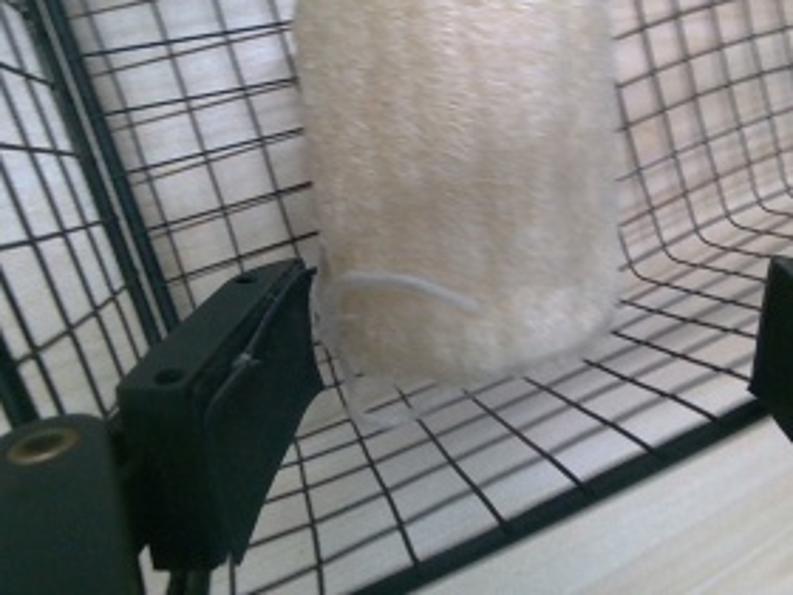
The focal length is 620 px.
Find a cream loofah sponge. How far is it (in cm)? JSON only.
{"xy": [451, 24], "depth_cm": 9.9}
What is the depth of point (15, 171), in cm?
13.3
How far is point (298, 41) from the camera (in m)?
0.11
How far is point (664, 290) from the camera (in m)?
0.19
